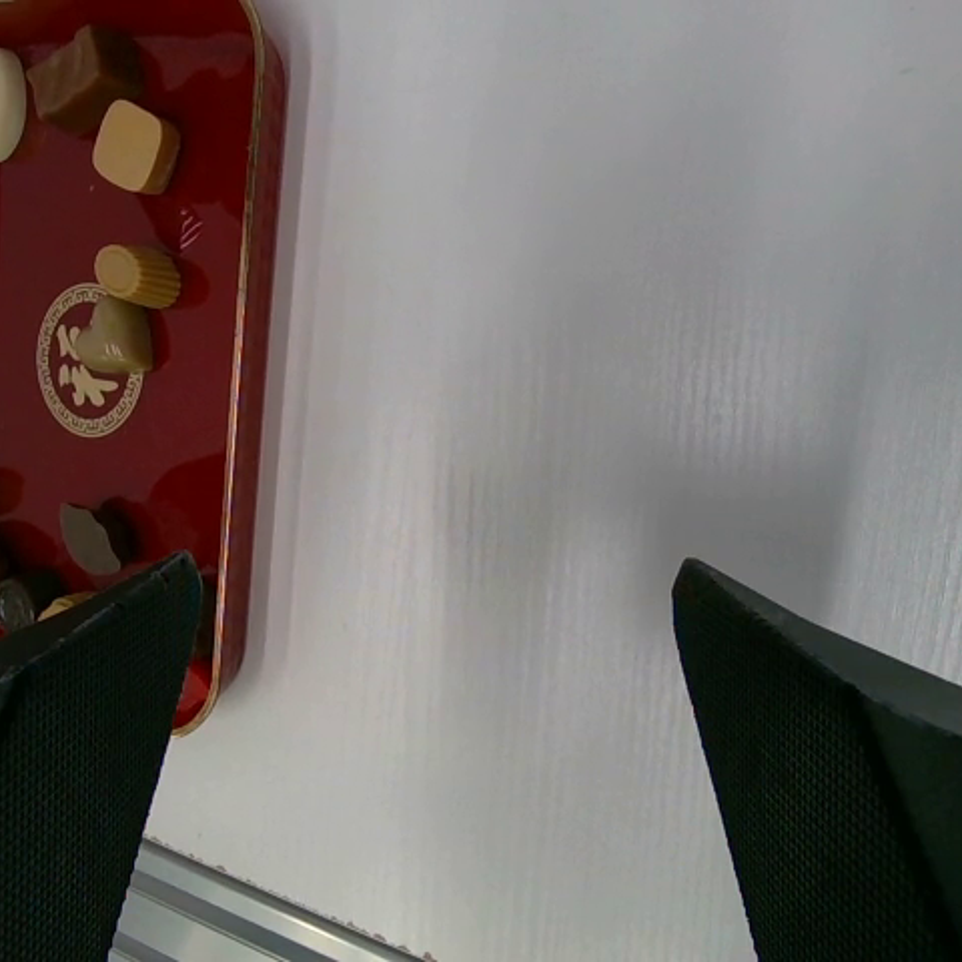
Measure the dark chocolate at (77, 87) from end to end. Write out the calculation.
True size ≈ 4.0 cm
Edge pixels: (40, 117), (133, 44)
Apparent size = √((133 − 40)² + (117 − 44)²) = 118 px
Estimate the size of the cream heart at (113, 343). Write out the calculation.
True size ≈ 2.5 cm
Edge pixels: (113, 297), (113, 371)
Apparent size = 371 − 297 = 74 px
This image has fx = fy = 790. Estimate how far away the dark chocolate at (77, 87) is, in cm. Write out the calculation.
Depth = focal length × true size ÷ apparent size = 790 × 4.0 ÷ 118 = 26.8 cm
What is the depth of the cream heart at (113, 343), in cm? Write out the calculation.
Depth = focal length × true size ÷ apparent size = 790 × 2.5 ÷ 74 = 26.7 cm
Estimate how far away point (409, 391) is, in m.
0.23
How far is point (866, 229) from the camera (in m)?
0.18
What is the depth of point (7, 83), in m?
0.28
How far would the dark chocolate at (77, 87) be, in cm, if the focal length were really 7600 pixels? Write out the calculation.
Depth = focal length × true size ÷ apparent size = 7600 × 4.0 ÷ 118 = 257.6 cm
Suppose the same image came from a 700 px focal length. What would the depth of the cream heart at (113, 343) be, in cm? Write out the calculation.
Depth = focal length × true size ÷ apparent size = 700 × 2.5 ÷ 74 = 23.6 cm
